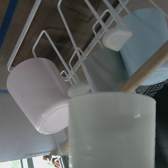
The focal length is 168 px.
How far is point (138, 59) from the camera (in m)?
0.206
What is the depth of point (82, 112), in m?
0.108
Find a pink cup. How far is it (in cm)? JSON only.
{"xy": [37, 96], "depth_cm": 19.1}
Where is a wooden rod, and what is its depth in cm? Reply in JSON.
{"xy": [159, 54], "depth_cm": 15.8}
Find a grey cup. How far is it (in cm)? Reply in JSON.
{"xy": [103, 70], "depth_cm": 23.7}
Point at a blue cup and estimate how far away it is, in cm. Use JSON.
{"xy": [148, 47], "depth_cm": 20.2}
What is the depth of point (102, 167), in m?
0.099
